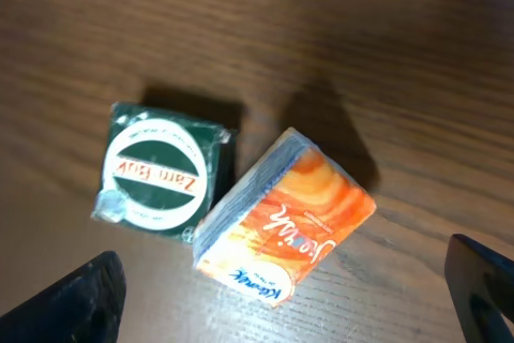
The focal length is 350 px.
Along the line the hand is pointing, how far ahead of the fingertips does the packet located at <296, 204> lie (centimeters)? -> approximately 5.0 centimeters
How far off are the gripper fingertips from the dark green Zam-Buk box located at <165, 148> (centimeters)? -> approximately 10.2 centimeters
